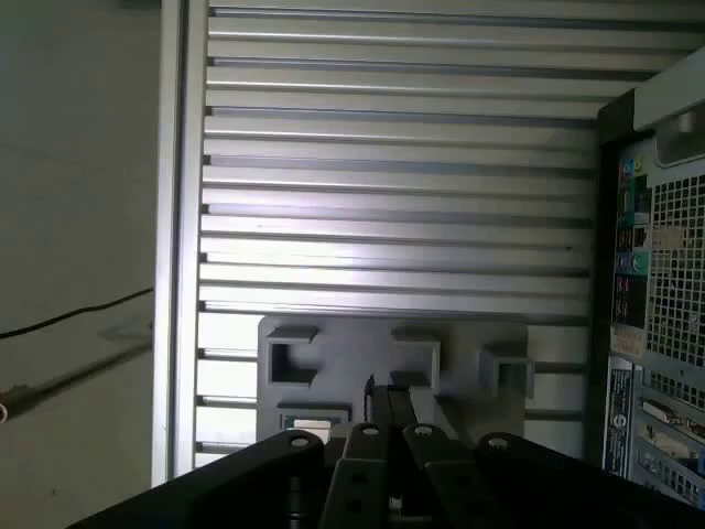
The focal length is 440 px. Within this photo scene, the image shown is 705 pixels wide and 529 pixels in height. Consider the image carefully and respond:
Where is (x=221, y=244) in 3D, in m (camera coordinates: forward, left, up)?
(0.357, 0.108, 0.021)

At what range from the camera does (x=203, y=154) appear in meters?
0.356

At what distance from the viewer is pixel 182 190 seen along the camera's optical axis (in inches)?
14.12

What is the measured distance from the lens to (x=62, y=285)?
1.202 m

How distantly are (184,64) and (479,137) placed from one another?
0.248 metres

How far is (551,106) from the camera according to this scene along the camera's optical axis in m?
0.346

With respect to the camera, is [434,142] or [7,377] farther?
[7,377]

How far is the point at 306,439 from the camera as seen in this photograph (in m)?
0.114

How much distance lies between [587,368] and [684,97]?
20.3 centimetres

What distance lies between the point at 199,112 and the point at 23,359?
48.71 inches

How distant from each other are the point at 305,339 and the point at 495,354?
0.462 ft

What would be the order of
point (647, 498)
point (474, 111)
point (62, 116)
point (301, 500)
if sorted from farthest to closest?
point (62, 116) → point (474, 111) → point (301, 500) → point (647, 498)

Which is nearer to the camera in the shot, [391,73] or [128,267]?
[391,73]

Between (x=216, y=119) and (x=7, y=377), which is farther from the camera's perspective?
(x=7, y=377)

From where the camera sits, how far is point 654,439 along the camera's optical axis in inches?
12.02

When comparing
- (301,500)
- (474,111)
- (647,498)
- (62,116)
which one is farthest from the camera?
(62,116)

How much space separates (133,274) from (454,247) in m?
1.087

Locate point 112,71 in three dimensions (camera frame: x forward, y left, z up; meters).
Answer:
(1.176, 0.657, 0.543)

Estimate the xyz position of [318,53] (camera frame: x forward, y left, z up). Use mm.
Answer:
(349, 28, 174)

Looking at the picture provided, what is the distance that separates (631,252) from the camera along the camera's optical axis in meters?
0.311

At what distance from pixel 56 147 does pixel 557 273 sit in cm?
133.9

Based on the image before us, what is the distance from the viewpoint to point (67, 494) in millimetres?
1224

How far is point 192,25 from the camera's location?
0.350 m
